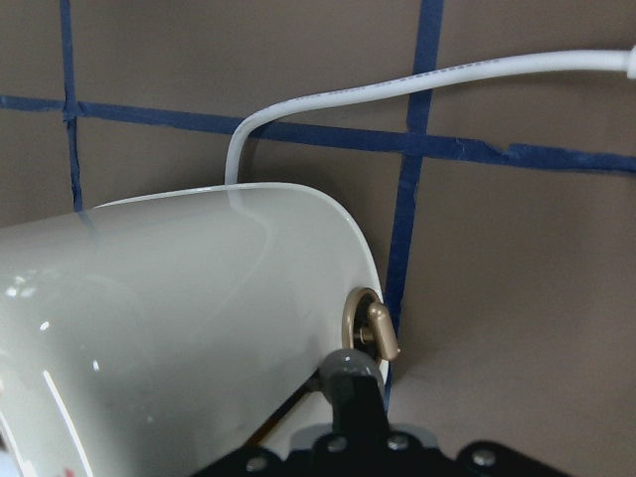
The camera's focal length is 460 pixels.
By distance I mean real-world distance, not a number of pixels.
| distance between the spot at pixel [187, 370] and the spot at pixel [285, 461] | 1.5 inches. |
| the small brass-coloured knob @ [370, 329]/the spot at pixel [285, 461] closer to camera | The spot at pixel [285, 461]. |
| direct distance the spot at pixel [204, 401]–the small brass-coloured knob @ [370, 329] | 3.4 inches. |
| farthest of the spot at pixel [293, 153] and the spot at pixel [204, 401] | The spot at pixel [293, 153]. |
| foreground pick, the spot at pixel [48, 51] vs the spot at pixel [299, 391] | The spot at pixel [299, 391]. |
